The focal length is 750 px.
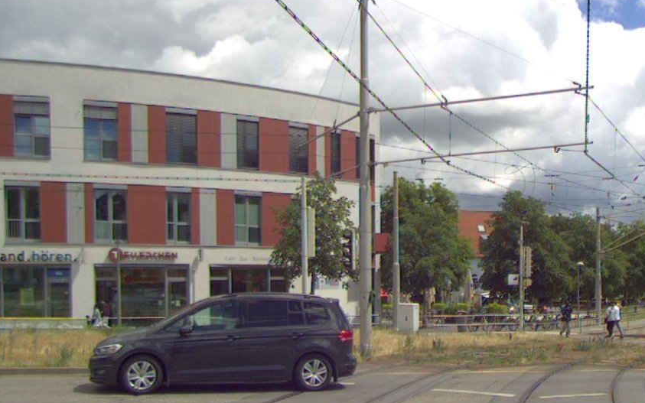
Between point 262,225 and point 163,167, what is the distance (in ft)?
19.7

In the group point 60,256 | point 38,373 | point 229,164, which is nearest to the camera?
point 38,373

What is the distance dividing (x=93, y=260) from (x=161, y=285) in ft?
11.5

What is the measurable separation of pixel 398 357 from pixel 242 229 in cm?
2327

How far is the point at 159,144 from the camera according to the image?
4069cm

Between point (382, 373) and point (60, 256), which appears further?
point (60, 256)

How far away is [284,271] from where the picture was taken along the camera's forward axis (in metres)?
41.1

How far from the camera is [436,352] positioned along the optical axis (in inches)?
879

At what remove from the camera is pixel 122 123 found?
4021cm

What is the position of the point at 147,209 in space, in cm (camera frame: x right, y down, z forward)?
(-892, 47, 4019)

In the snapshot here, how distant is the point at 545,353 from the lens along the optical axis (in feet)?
72.8

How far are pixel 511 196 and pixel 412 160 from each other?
30411mm

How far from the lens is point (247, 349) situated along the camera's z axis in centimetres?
1248

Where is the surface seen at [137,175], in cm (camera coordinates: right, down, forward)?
(-936, -118, 4014)

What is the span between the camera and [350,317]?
13.1 m

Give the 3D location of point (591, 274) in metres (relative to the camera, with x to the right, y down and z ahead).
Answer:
(19.89, 5.05, 53.93)

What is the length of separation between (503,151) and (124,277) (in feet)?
82.5

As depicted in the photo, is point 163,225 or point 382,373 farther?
point 163,225

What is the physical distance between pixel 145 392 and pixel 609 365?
12005 millimetres

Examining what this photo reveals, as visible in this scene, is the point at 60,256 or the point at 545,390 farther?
the point at 60,256

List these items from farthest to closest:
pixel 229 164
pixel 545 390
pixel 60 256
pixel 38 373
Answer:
pixel 229 164, pixel 60 256, pixel 38 373, pixel 545 390

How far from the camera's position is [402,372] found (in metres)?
16.0

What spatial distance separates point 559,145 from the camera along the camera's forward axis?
19411 mm
